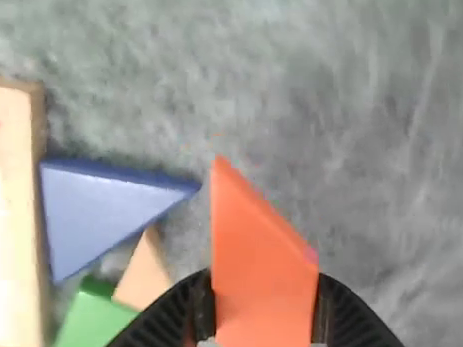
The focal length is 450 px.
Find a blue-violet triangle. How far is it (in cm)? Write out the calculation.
Location: (91, 211)
Opposite edges: (46, 221), (173, 206)
Size in the image = √((173 − 46)² + (221 − 206)²) = 128 px
Actual size ≈ 4.2 cm
Distance = focal length × actual size / size in the image = 450 × 4.2 / 128 = 14.8 cm
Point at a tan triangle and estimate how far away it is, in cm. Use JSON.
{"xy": [143, 273], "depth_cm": 15.5}
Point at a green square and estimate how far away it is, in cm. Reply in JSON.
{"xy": [91, 326], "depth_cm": 16.5}
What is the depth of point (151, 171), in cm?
14.3
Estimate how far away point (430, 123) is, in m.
0.135
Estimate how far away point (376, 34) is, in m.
0.124
